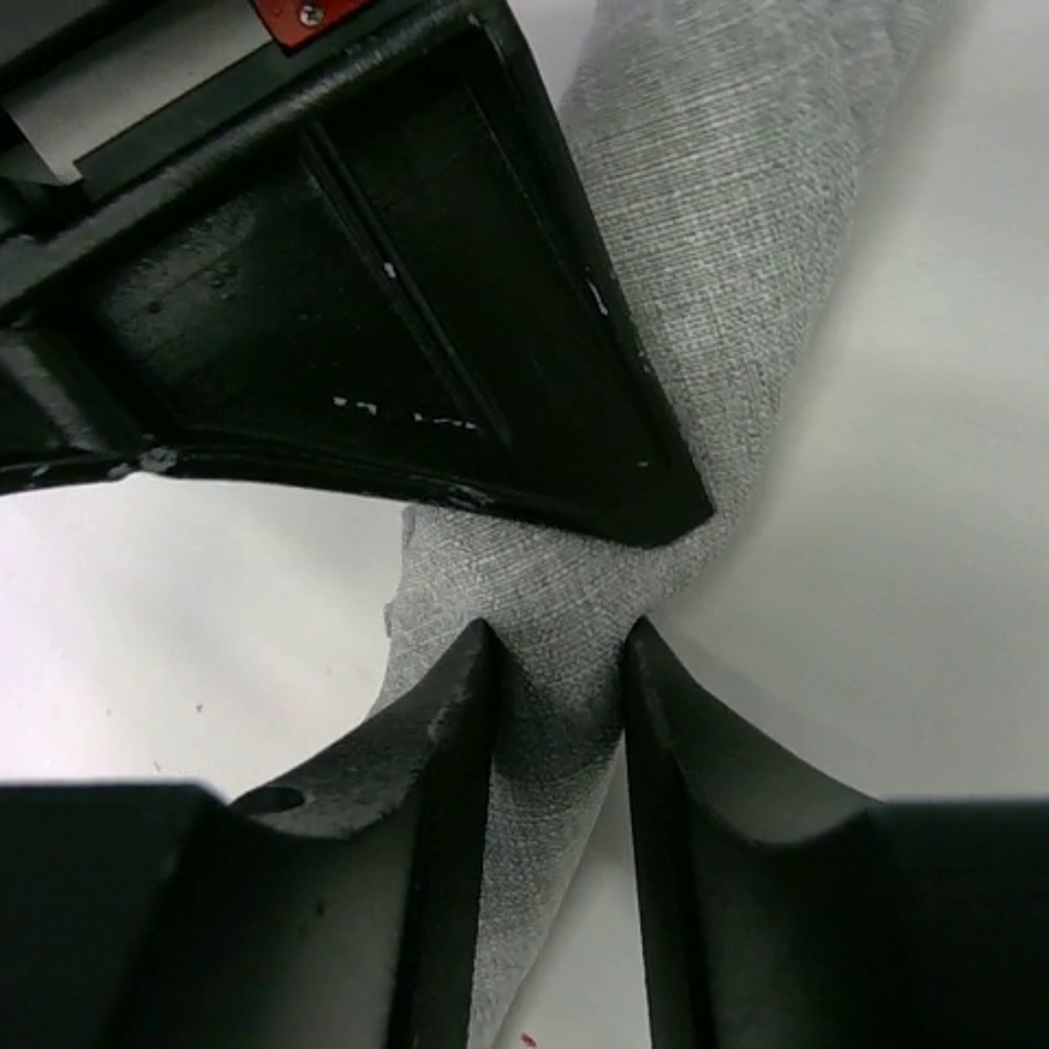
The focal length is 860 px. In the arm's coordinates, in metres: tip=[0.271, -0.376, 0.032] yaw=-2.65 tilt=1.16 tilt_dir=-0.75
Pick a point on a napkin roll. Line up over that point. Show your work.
Napkin roll: at (558, 656)
Spot straight below the gripper: (555, 635)
Error right in the picture ≈ 0.007 m
Error up in the picture ≈ -0.004 m
Picture right, in the arm's axes = (cos(yaw), sin(yaw)) = (cos(-2.65), sin(-2.65)) = (-0.882, -0.472)
Picture up, in the arm's axes = (-sin(yaw), cos(yaw)) = (0.472, -0.882)
Move = error right × picture right + error up × picture up = 0.007 × (-0.882, -0.472) + (-0.004) × (0.472, -0.882) = (-0.008, 0.000) m
Target = tip + move = (0.271, -0.376) + (-0.008, 0.000) = (0.263, -0.376) m
Length of the move = √((-0.008)² + 0.000²) = 0.008 m
Already lined up (within 0.02 m)? 0.008 < 0.02, so yes
